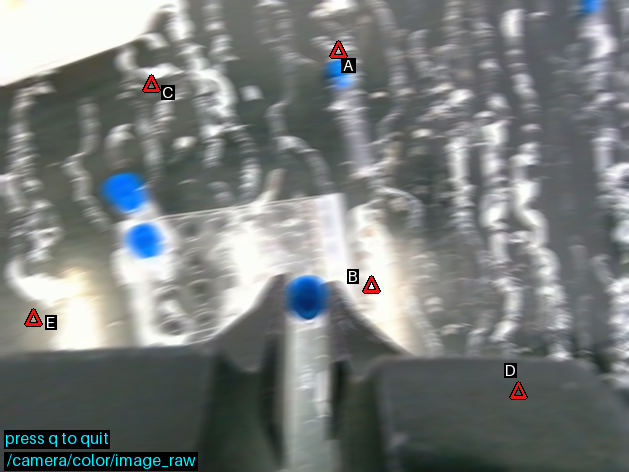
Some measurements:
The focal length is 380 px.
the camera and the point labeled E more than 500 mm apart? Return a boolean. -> false
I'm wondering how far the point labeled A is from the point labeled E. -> 274 mm or so.
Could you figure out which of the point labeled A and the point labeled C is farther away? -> The point labeled A lies farther out.
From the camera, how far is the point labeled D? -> That's 33 mm.
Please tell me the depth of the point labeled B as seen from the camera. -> It's roughly 298 mm from the lens.
